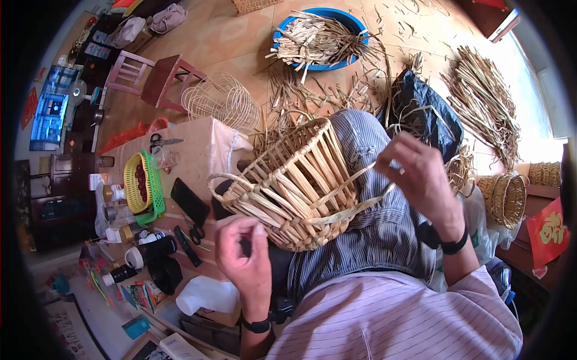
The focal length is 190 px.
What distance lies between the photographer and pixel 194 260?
48.8 centimetres

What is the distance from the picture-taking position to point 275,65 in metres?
0.850

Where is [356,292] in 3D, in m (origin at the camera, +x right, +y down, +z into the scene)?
(0.106, 0.182, 0.257)

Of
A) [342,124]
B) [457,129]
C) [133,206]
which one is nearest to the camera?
[342,124]

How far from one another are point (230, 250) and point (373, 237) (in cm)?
28.0

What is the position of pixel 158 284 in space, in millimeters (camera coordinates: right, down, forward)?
(-528, 395, 496)

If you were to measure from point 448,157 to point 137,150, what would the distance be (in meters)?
1.326

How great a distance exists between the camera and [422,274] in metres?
0.303

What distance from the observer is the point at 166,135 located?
51.1cm

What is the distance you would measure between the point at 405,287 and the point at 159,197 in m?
0.712

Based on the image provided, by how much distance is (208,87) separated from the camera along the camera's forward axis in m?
0.707

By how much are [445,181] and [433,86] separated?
2.893 ft

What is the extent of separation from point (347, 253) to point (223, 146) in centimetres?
45.0

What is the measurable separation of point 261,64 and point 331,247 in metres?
0.974

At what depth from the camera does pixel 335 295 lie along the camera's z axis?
0.272 m

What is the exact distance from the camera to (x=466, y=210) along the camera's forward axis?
607mm

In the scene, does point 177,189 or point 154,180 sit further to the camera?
point 177,189

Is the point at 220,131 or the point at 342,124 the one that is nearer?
the point at 342,124

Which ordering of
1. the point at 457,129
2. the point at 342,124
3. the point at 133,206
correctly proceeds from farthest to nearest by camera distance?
the point at 457,129 → the point at 133,206 → the point at 342,124

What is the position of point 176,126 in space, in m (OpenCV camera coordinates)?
(-0.386, -0.191, 0.501)

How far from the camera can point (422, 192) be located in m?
0.190

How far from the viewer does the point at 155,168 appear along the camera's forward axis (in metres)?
0.507
